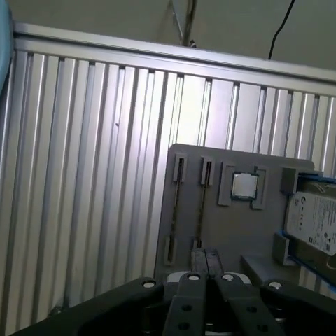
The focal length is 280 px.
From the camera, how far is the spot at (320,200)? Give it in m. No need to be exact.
Around 0.30 m.
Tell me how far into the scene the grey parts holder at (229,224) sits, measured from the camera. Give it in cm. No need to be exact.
Around 37 cm.
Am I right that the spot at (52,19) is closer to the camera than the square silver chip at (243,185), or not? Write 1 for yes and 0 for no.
0
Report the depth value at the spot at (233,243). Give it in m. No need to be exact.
Around 0.38 m.
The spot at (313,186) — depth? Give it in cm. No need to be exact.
Around 32 cm.
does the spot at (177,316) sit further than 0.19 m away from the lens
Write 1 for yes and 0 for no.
0
